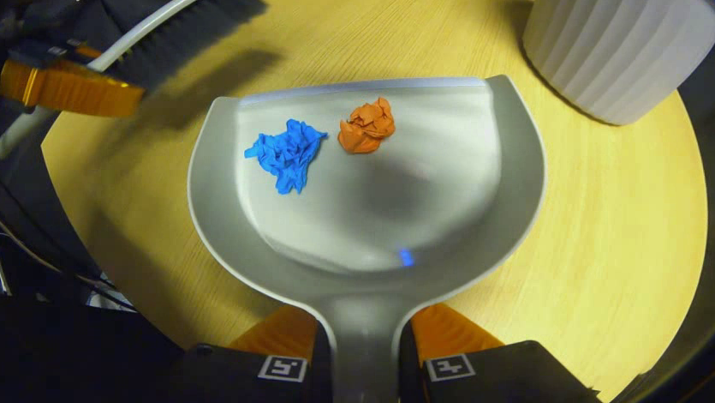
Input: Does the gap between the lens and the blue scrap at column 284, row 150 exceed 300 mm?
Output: Nope
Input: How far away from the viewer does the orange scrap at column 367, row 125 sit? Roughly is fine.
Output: 161 mm
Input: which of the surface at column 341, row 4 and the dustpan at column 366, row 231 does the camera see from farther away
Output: The surface at column 341, row 4
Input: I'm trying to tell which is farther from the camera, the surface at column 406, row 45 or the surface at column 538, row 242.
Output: The surface at column 406, row 45
